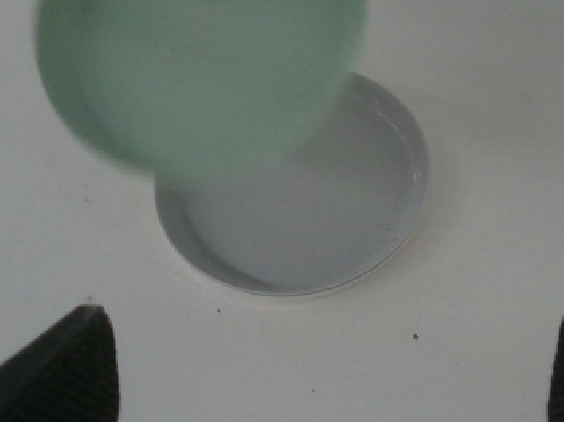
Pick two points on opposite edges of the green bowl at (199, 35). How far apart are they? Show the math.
Real span ≈ 17.6 cm
Edge pixels: (35, 35), (360, 35)
Span in pixels = 360 − 35 = 325 px
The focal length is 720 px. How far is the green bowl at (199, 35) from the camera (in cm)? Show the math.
Distance = focal length × real span ÷ span in pixels = 720 × 17.6 ÷ 325 = 39.0 cm
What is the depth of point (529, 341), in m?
0.423
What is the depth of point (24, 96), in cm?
56.6
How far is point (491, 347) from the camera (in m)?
0.422
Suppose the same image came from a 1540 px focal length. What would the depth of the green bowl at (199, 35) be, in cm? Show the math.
Distance = focal length × real span ÷ span in pixels = 1540 × 17.6 ÷ 325 = 83.4 cm
